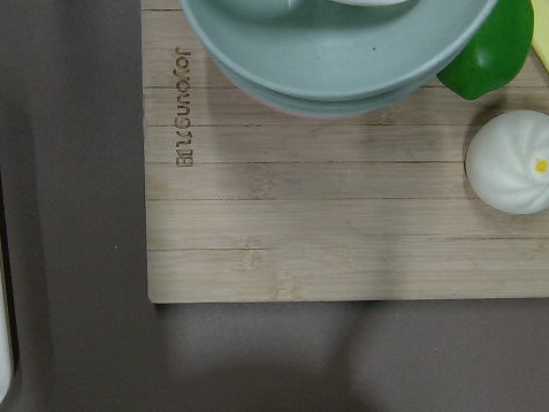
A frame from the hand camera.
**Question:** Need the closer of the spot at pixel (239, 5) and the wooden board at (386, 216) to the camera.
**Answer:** spot at pixel (239, 5)

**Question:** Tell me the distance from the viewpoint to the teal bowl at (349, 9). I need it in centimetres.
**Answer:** 25.1

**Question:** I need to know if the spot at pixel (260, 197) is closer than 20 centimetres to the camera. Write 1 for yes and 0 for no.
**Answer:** 0

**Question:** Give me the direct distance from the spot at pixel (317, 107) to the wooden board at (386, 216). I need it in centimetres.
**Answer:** 12.8

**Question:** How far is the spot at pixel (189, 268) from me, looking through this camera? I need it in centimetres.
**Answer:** 32.9

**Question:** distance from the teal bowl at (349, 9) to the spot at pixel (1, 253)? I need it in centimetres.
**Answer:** 25.9

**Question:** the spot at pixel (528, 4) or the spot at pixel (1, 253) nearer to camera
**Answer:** spot at pixel (528, 4)

